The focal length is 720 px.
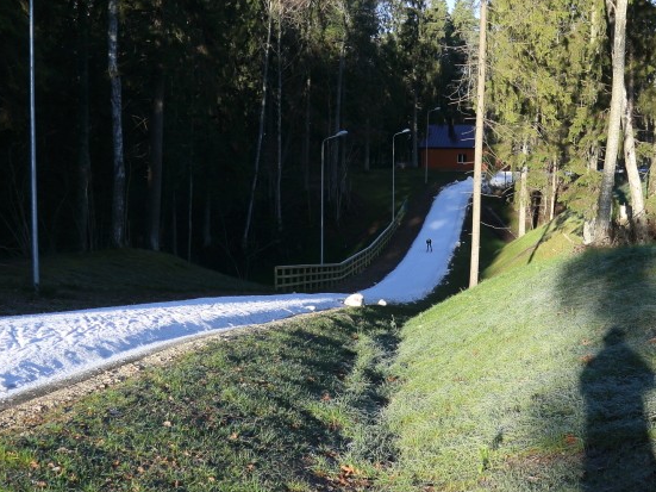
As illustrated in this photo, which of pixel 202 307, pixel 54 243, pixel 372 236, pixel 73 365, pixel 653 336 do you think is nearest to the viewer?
pixel 653 336

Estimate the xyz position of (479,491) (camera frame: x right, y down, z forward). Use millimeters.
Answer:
(1211, 1964, 5667)

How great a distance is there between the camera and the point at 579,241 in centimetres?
2732

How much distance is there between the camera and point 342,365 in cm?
1194

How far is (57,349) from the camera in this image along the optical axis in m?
10.0

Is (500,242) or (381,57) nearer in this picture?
(500,242)

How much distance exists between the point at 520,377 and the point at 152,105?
27.6 meters

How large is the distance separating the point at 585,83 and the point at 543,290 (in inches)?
765

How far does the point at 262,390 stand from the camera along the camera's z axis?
897 centimetres

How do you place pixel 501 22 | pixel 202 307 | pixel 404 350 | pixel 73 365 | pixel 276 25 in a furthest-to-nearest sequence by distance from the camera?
pixel 276 25
pixel 501 22
pixel 202 307
pixel 404 350
pixel 73 365

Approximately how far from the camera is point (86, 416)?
7110mm

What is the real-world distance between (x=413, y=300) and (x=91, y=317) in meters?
16.7

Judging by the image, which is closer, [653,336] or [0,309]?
[653,336]

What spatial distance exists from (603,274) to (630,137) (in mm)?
10120

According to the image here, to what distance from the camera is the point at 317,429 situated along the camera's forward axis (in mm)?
8026

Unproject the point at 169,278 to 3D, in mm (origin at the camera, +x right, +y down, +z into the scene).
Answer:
(-5601, 1144, 25693)

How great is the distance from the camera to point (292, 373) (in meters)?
10.2

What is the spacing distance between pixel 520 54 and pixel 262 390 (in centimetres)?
2536

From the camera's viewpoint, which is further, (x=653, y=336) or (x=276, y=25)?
(x=276, y=25)

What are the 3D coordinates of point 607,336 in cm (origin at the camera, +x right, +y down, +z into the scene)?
(332, 107, 836)

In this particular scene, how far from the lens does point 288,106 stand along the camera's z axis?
169ft

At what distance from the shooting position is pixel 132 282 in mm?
23551

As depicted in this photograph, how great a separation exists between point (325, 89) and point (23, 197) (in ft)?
90.2
